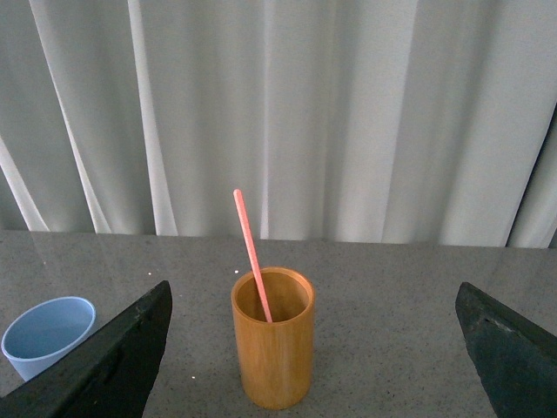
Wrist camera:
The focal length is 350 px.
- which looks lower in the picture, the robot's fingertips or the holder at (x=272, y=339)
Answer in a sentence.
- In the picture, the holder at (x=272, y=339) appears lower than the robot's fingertips.
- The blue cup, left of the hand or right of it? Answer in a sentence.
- The answer is left.
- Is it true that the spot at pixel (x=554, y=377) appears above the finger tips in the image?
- No.
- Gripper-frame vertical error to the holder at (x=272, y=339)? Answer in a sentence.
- You'd move 18.6 cm down.
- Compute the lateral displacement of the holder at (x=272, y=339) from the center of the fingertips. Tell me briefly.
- Should be 1.4 cm left.
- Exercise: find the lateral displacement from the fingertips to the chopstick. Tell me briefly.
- About 3.6 cm left.
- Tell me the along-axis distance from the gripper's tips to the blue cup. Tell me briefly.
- 17.8 cm ahead.
